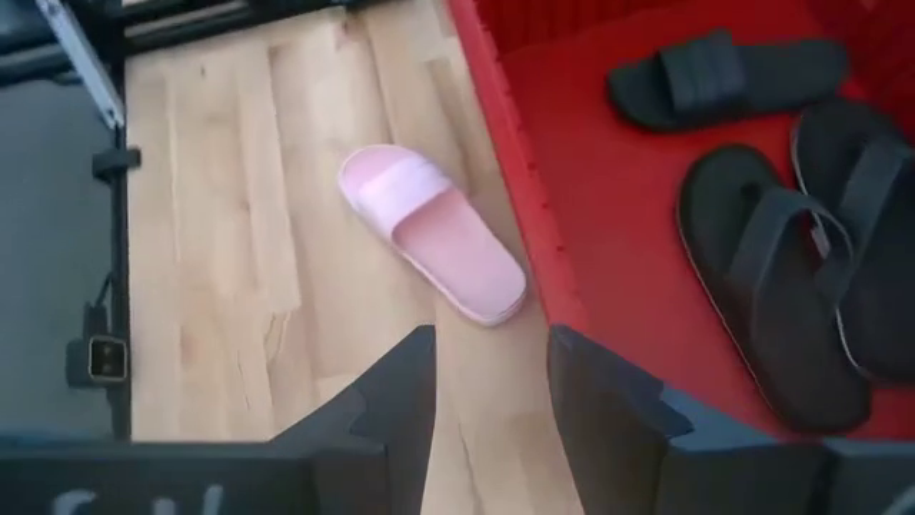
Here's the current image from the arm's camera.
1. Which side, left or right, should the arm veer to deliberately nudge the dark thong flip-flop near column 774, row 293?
Right.
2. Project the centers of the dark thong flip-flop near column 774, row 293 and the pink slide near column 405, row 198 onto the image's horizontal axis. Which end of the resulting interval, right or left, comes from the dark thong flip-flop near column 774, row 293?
Right.
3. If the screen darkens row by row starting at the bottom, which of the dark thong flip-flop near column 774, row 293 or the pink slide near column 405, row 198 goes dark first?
The dark thong flip-flop.
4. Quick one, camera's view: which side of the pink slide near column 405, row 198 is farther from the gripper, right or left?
Left.
